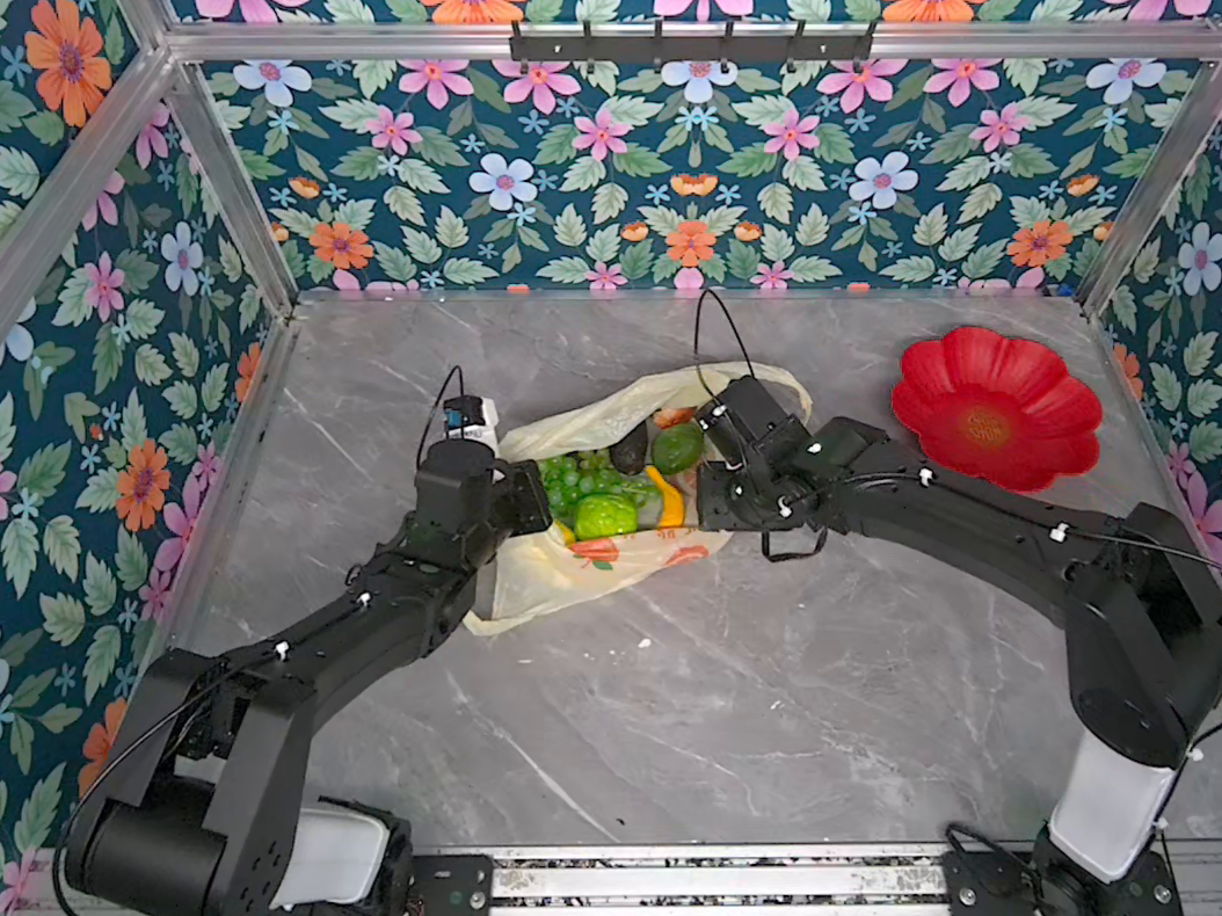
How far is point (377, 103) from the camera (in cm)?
102.9
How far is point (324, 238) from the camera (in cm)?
118.9
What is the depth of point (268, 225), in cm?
117.3
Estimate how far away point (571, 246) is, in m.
1.20
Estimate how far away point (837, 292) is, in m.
1.27
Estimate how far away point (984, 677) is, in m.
0.89
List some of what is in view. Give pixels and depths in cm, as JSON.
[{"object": "black hook rail", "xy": [659, 48], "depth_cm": 94.4}, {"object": "aluminium front rail", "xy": [610, 892], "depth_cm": 77.1}]
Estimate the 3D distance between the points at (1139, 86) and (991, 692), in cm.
72.7
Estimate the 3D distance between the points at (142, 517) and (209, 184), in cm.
41.9
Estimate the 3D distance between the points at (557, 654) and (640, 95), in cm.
65.4
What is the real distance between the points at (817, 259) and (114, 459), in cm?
91.0
